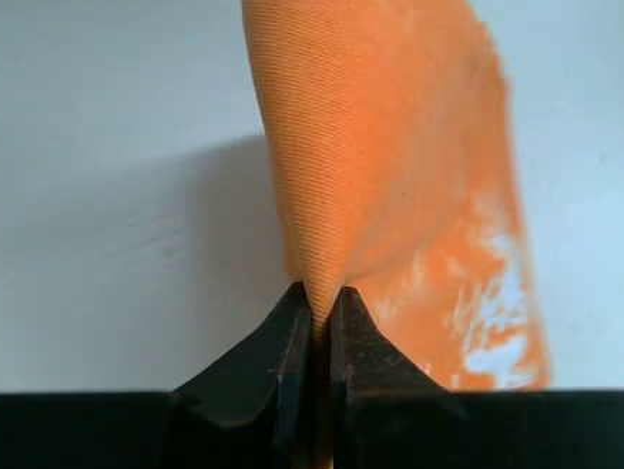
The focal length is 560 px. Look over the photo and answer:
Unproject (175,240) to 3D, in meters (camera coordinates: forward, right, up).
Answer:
(0.341, -0.081, -0.003)

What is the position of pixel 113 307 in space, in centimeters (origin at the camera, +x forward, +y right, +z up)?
(32.6, -11.3, -4.2)

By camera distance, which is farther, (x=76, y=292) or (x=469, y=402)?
(x=76, y=292)

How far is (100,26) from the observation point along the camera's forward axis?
1.147ft

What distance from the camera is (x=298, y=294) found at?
0.136 metres

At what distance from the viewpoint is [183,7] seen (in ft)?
1.195

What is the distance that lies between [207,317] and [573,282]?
0.268m

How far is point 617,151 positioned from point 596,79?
0.063 m

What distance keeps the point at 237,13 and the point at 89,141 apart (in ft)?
0.420

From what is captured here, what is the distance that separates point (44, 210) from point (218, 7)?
0.169 m

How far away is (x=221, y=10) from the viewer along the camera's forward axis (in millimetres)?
370

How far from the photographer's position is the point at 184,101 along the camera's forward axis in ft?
1.164

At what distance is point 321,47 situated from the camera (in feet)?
0.440

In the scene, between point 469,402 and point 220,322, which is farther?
point 220,322

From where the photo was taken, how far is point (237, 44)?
0.369 metres

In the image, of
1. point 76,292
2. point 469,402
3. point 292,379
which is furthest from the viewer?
point 76,292

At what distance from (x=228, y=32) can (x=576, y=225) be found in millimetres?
290

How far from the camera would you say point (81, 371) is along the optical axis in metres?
0.317

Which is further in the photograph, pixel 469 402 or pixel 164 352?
pixel 164 352

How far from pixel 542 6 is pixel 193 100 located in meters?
0.293

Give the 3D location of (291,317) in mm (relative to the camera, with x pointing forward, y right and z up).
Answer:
(117, -4, -17)

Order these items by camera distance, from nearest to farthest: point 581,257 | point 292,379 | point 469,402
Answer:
point 469,402 < point 292,379 < point 581,257

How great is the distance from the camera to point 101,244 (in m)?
0.330
